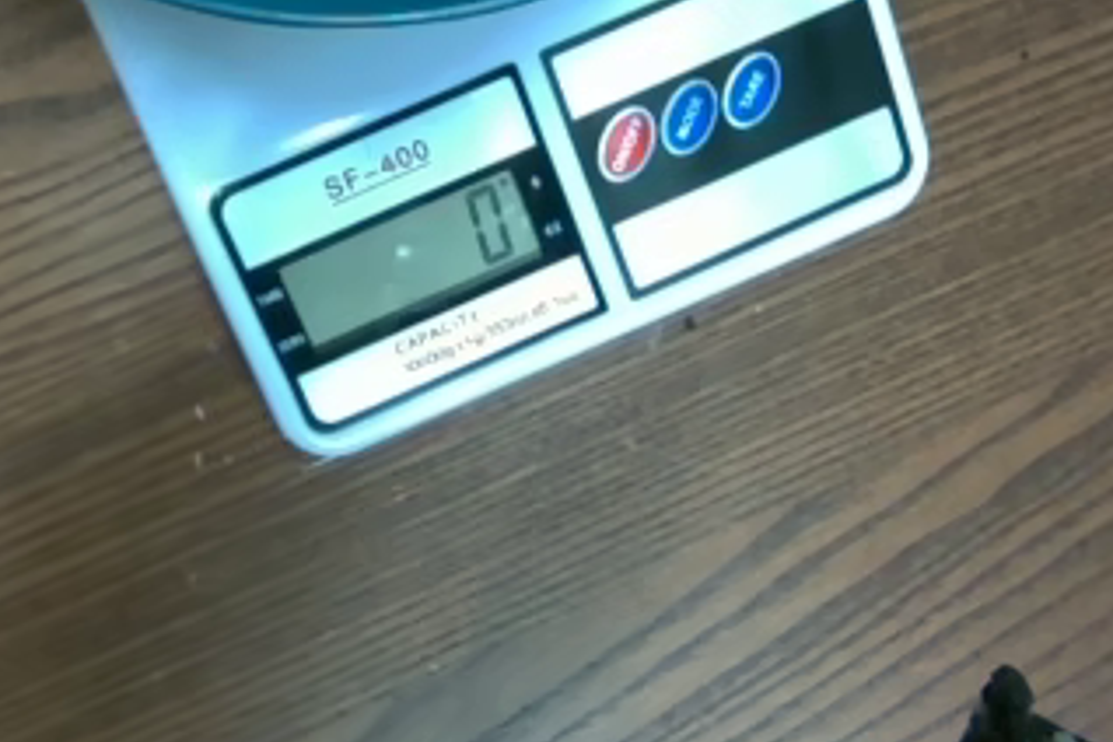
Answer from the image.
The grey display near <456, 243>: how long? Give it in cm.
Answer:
Probably 5.1 centimeters.
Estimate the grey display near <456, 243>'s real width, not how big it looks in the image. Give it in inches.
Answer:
Best guess: 0.7 inches.
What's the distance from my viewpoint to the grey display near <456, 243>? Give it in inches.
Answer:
I'd estimate 9.2 inches.
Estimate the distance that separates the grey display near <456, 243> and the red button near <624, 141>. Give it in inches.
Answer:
Estimated: 1.6 inches.
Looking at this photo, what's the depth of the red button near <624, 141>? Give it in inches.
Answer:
About 9.2 inches from the camera.
